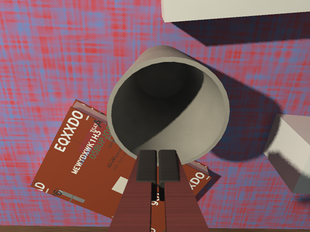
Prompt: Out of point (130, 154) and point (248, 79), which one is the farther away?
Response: My answer is point (248, 79).

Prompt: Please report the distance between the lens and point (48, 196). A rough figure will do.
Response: Looks like 0.33 m.

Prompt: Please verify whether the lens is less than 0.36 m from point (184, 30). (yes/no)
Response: Yes

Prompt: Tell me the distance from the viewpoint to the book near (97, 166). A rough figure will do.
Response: Its depth is about 0.29 m.

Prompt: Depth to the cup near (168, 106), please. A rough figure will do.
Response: Roughly 0.25 m from the viewpoint.

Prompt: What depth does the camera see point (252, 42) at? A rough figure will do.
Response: 0.25 m from the camera.

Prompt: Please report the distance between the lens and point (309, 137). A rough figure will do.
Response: 0.24 m from the camera.

